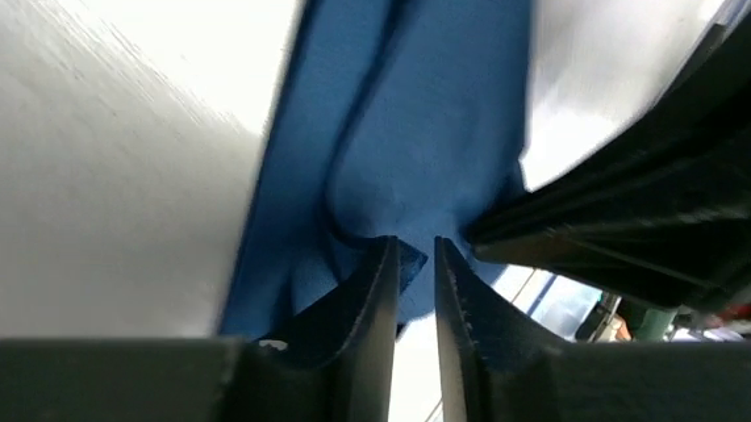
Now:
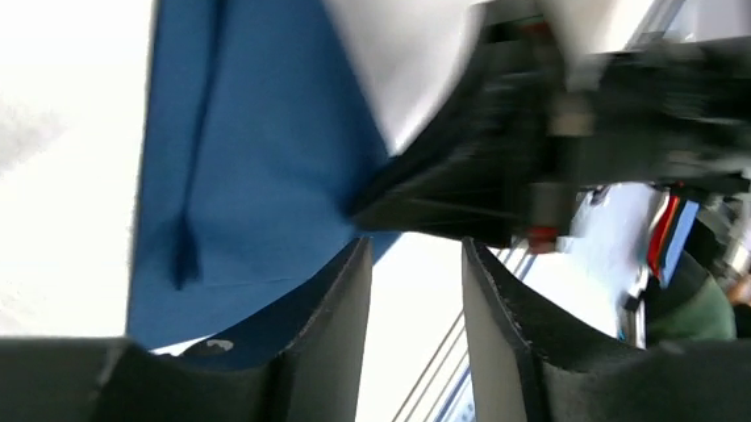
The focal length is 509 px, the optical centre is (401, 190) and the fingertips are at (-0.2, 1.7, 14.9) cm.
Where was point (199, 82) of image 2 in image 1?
[365, 56]
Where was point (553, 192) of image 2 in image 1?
out of view
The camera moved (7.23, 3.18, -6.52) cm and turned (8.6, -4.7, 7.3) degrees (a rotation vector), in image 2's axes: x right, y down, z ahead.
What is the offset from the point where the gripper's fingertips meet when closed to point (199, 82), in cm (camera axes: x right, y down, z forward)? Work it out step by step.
Match in image 1: (365, 56)
Lens distortion: small
Corrected for the turn = (365, 56) rotated by (-8.6, 4.7, -7.3) degrees = (396, 138)
Parallax in x = 396 - 199 = 197 px
Pixels from centre = 396 - 401 = -5 px
Depth = (focal length * move right - pixels from centre * move ahead) / parallax = (509 * 7.23 - (-5) * (-6.52)) / 197 = (3680.07 - 32.6) / 197 = 3647.47 / 197 = 18.5 cm
Right of the camera = (x - centre x) * depth / focal length = (199 - 401) * 18.5 / 509 = -7.3 cm
Down from the camera = (y - centre y) * depth / focal length = (82 - 190) * 18.5 / 509 = -3.9 cm
Offset = (right, down, depth) - fingertips = (-7.3, -3.9, 18.5) - (-0.2, 1.7, 14.9) = (-7.1, -5.6, 3.6) cm
Between the fingers? no
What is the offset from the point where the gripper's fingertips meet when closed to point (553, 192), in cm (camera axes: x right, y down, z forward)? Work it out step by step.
Match in image 1: out of view, so can't triangulate
Depth ≈ 20.9 cm
Right of the camera = (x - centre x) * depth / focal length = (553 - 401) * 20.9 / 509 = 6.2 cm
Down from the camera = (y - centre y) * depth / focal length = (192 - 190) * 20.9 / 509 = 0.1 cm
Offset = (right, down, depth) - fingertips = (6.2, 0.1, 20.9) - (-0.2, 1.7, 14.9) = (6.4, -1.6, 6.0) cm
Between the fingers? no
